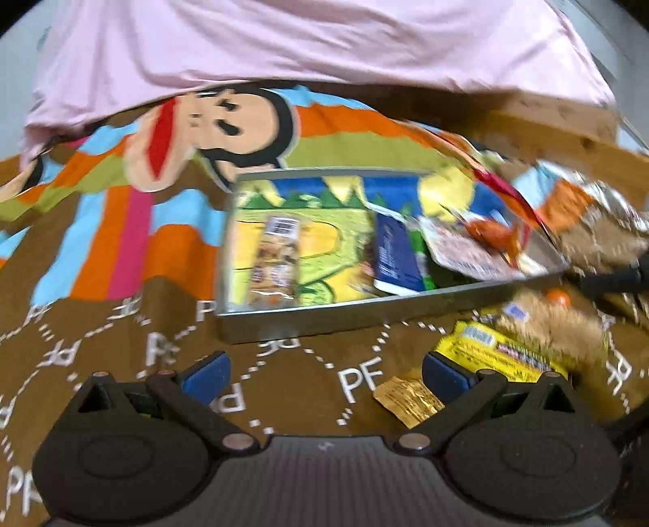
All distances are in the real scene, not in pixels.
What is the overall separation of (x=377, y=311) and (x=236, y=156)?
0.324 meters

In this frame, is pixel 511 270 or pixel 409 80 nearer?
pixel 511 270

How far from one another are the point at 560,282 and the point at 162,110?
663 millimetres

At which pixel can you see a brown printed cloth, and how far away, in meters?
[101, 251], 0.249 meters

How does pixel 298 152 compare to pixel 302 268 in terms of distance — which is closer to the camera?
pixel 302 268

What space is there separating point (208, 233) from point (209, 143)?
0.191 m

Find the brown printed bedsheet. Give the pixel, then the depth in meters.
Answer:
[121,251], 0.255 meters

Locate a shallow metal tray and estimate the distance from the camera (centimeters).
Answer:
(324, 318), 21.9 centimeters

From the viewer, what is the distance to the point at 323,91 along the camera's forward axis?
534 millimetres

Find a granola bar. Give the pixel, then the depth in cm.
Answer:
(273, 259), 24.8 cm

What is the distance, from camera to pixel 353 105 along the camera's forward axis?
508mm

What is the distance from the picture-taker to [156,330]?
183 mm

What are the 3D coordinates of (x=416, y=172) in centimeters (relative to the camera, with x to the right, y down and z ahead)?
(13.7, -16.7, 42.3)

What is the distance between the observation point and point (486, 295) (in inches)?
9.35

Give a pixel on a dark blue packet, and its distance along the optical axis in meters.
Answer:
(395,255), 0.270 meters

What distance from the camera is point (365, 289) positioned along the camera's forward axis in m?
0.264

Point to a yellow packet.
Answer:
[494,357]

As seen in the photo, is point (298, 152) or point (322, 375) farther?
point (298, 152)

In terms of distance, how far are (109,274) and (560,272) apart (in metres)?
0.455

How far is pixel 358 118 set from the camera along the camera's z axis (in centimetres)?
47.7

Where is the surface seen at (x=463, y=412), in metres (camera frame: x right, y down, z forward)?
(0.037, 0.035, 0.069)

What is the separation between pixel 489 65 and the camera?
46.3 cm

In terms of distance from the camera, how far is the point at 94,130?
461 millimetres
